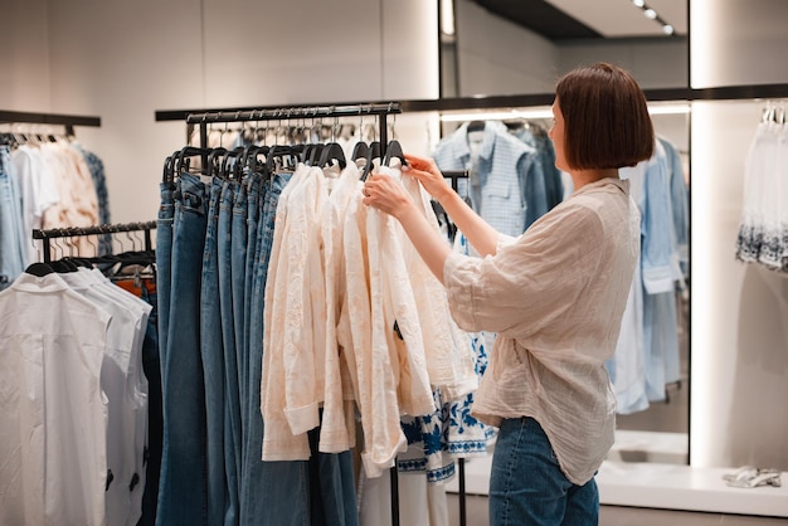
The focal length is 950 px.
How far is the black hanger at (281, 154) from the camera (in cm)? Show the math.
Edges: (267, 155), (297, 155)
True size ~ 8.6 cm
Apparent size = 297 - 267 = 30 px
Depth = focal length * true size / apparent size = 950 * 8.6 / 30 = 272.3 cm
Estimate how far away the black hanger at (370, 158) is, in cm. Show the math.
Edges: (374, 141), (364, 181)
True size ~ 11.8 cm
Apparent size = sqrt((374 - 364)**2 + (181 - 141)**2) = 41 px
Depth = focal length * true size / apparent size = 950 * 11.8 / 41 = 273.4 cm
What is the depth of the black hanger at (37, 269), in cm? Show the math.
Edges: (24, 270), (53, 272)
True size ~ 9.8 cm
Apparent size = sqrt((53 - 24)**2 + (272 - 270)**2) = 29 px
Depth = focal length * true size / apparent size = 950 * 9.8 / 29 = 321.0 cm
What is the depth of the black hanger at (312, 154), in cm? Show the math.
Edges: (317, 143), (309, 166)
True size ~ 6.8 cm
Apparent size = sqrt((317 - 309)**2 + (166 - 143)**2) = 24 px
Depth = focal length * true size / apparent size = 950 * 6.8 / 24 = 269.2 cm
